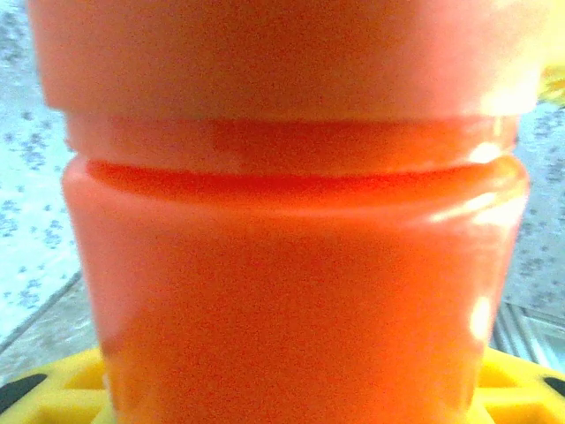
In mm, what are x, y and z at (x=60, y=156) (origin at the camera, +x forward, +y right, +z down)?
(469, -310, -76)

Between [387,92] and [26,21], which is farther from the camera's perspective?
[26,21]

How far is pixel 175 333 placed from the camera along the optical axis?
0.167 ft

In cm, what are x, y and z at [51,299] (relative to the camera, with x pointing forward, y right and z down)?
(51.9, -35.7, 13.1)

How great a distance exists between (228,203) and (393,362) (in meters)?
0.035

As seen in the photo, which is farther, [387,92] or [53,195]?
[53,195]

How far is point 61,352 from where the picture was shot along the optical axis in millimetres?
454

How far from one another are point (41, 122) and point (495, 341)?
2.590 ft

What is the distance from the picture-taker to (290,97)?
0.044 meters

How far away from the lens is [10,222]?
418mm

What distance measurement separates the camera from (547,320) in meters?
0.690

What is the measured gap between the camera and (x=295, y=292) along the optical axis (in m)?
0.047

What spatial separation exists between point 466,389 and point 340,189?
0.145 feet

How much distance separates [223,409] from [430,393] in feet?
0.110

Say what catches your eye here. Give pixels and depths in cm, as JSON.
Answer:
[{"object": "bottle", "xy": [291, 291], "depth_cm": 4.7}]

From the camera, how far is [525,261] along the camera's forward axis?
0.661 meters

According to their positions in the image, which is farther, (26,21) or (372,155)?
(26,21)

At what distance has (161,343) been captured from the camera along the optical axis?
5.2cm
